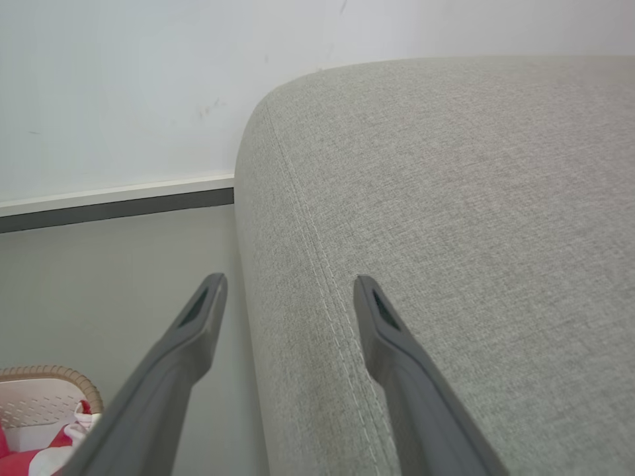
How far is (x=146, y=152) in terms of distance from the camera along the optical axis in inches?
22.52

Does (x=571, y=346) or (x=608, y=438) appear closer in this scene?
(x=608, y=438)

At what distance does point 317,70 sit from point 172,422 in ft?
1.927

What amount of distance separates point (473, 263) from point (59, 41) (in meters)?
0.584

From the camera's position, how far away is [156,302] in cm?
50.3

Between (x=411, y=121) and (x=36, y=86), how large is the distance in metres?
0.549

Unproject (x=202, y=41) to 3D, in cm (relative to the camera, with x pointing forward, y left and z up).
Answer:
(48.5, 16.9, 28.8)

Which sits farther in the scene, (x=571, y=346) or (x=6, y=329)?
(x=6, y=329)

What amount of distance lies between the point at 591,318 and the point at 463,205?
0.073 m

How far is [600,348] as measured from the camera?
0.392 feet

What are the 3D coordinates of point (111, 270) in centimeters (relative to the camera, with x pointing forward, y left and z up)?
(53.6, 35.8, -5.6)

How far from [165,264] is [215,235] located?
108mm

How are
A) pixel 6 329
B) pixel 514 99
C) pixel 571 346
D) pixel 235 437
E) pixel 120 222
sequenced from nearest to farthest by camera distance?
pixel 571 346 → pixel 514 99 → pixel 235 437 → pixel 6 329 → pixel 120 222

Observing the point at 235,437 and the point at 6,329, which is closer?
the point at 235,437

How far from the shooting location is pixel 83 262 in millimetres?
541

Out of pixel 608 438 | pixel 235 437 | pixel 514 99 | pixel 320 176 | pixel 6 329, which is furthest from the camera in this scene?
pixel 6 329

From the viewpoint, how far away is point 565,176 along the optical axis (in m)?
0.183

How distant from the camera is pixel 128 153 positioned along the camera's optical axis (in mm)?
565

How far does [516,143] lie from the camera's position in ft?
0.675

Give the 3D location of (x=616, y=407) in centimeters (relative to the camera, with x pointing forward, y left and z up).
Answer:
(10.6, -10.1, -5.7)

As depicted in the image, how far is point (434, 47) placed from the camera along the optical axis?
0.588 m

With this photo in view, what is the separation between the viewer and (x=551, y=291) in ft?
0.448

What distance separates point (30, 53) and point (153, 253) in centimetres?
33.8
